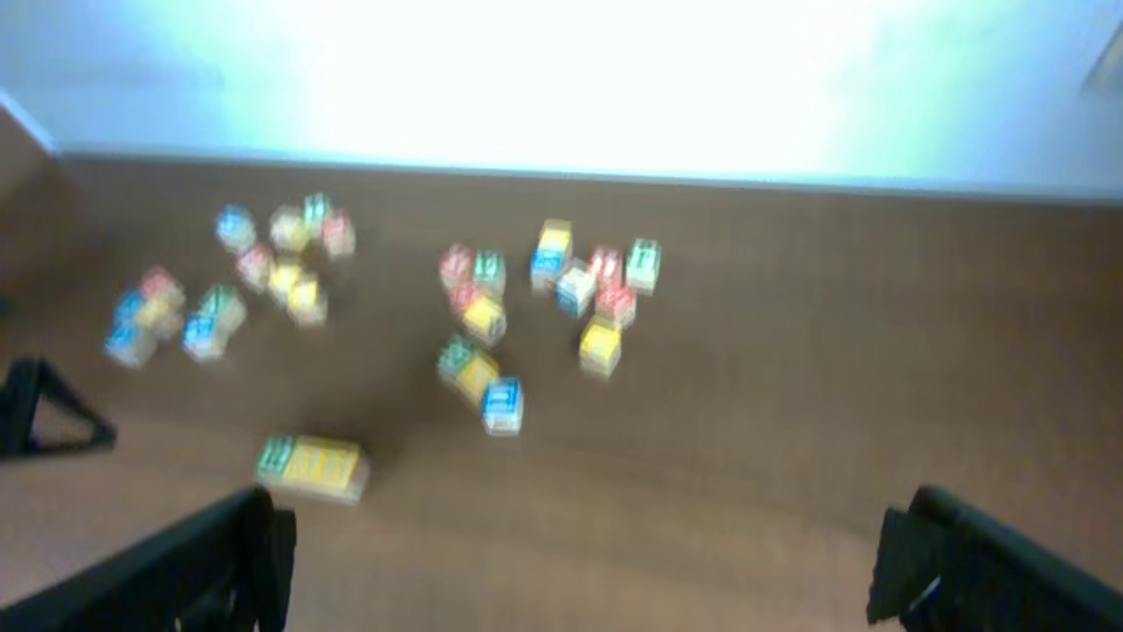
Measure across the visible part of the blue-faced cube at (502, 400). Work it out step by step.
Actual span ≈ 5.2 cm
Edge pixels: (502, 378), (502, 434)
Span in the image = 434 - 378 = 56 px
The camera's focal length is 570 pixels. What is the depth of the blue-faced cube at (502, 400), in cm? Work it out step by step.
Distance = focal length * actual span / span in the image = 570 * 5.2 / 56 = 52.9 cm
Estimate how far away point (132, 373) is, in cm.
61.5
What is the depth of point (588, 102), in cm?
66.9
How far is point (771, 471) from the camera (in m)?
0.47
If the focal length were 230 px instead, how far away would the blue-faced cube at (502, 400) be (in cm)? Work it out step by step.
Distance = focal length * actual span / span in the image = 230 * 5.2 / 56 = 21.4 cm
